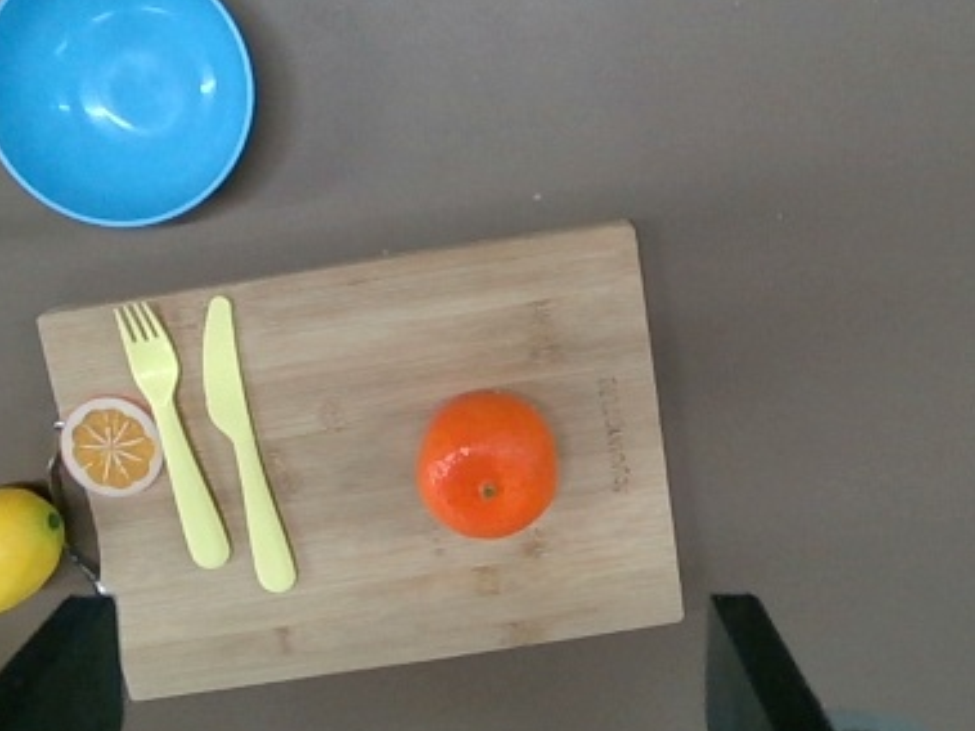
**Is it false that the plate @ (114, 73) sits left of the photo's centre? Format: JSON**
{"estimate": "no"}

**Of the two sideways gaps around the plate @ (114, 73), is the gap to the left border the larger one? Format: JSON**
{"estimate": "no"}

